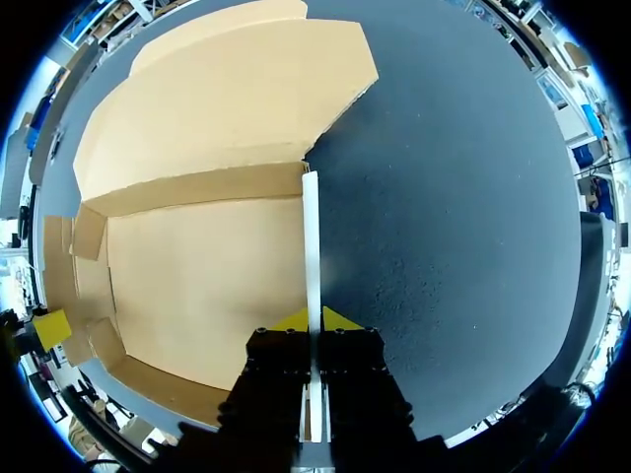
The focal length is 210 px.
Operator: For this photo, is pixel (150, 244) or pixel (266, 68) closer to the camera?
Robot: pixel (266, 68)
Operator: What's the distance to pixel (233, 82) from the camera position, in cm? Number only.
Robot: 8.0
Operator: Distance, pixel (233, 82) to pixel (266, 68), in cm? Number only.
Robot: 1.9
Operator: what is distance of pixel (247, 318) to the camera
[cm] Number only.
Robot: 12.4
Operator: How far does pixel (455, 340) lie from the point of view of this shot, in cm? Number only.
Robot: 11.4
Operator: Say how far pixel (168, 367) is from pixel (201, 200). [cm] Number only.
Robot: 14.2
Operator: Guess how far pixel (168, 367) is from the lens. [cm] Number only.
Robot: 11.3
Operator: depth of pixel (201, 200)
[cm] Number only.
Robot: 12.4
